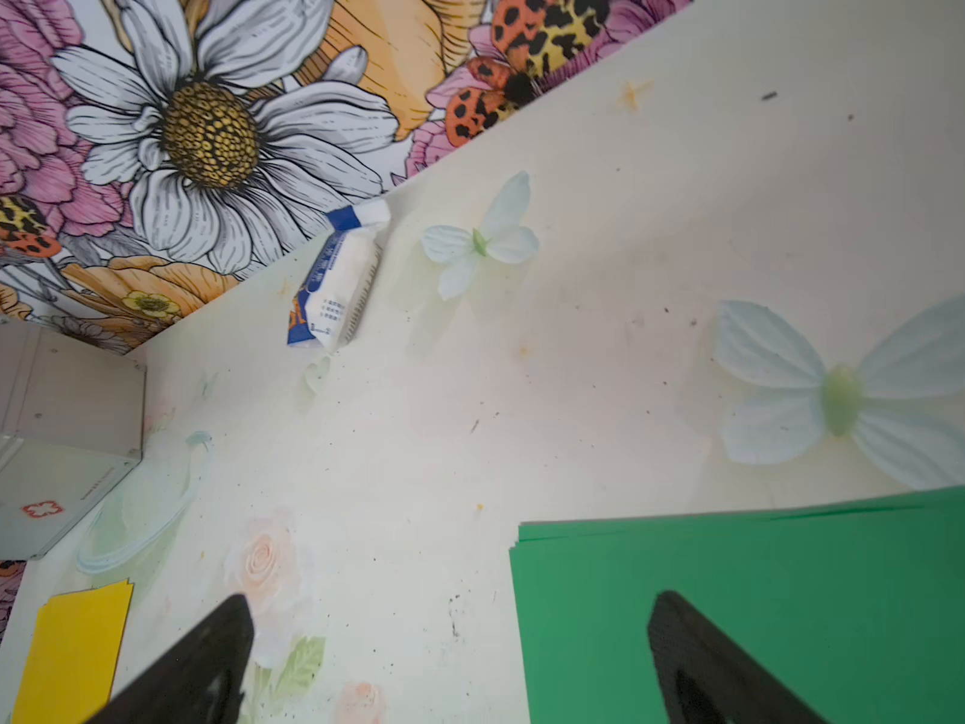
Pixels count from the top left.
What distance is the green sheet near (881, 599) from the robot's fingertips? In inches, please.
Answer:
approx. 7.3 in
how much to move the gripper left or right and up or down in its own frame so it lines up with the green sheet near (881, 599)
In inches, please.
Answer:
6.7 in right, 2.3 in down
